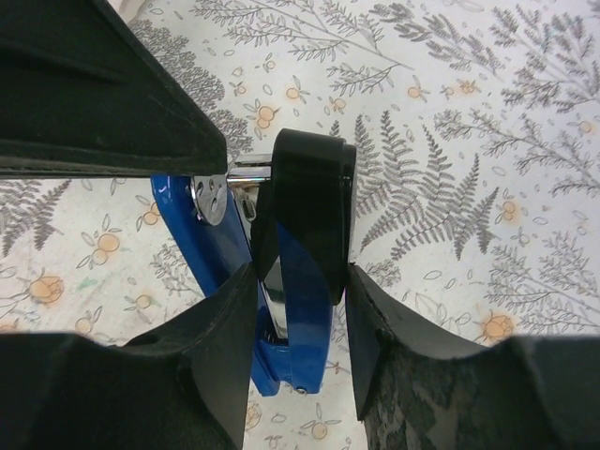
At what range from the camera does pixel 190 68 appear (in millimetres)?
252

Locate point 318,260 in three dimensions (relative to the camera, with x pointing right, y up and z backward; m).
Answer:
(0.005, -0.011, -0.126)

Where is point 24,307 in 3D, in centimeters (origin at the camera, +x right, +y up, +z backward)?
(-16.6, -4.7, -21.6)

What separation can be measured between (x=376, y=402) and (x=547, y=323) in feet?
0.730

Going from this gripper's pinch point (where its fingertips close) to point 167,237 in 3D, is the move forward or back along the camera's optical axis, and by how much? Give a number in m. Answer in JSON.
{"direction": "forward", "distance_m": 0.082}

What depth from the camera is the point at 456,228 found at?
25.0 cm

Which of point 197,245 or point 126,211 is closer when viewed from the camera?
point 197,245

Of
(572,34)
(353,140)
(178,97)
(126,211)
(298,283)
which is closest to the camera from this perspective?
(178,97)

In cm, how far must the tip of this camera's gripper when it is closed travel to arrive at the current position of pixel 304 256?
2.5

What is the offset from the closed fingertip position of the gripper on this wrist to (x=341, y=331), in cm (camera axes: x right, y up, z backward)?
(2.5, -4.6, -8.2)

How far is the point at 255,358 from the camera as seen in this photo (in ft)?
0.542

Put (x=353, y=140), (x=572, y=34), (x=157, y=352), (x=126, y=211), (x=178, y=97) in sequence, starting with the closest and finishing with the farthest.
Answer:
(x=157, y=352) → (x=178, y=97) → (x=126, y=211) → (x=353, y=140) → (x=572, y=34)

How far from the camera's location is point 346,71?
10.35 inches

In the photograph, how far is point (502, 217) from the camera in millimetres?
255

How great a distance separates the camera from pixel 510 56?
0.913 ft

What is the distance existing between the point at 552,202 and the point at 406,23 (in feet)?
0.558

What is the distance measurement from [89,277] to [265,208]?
0.530ft

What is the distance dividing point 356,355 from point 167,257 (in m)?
0.157

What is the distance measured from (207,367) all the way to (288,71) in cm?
23.5

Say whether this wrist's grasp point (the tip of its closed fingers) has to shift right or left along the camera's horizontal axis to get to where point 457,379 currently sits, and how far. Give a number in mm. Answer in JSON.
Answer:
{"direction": "right", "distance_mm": 20}

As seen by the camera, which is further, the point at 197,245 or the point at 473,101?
the point at 473,101

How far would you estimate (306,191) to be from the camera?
0.110m

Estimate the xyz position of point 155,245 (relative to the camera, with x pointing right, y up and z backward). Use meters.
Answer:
(-0.093, -0.010, -0.229)

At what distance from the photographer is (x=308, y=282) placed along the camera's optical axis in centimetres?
13.3

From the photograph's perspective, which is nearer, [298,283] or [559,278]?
[298,283]

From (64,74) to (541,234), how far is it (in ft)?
0.929

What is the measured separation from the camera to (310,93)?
0.257m
